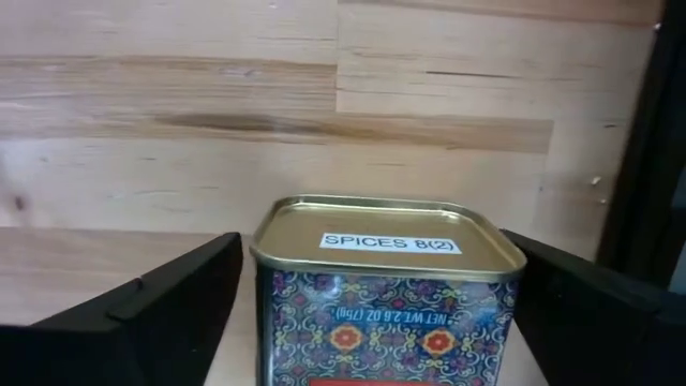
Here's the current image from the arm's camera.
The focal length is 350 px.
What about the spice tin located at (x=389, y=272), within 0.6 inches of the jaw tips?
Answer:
nope
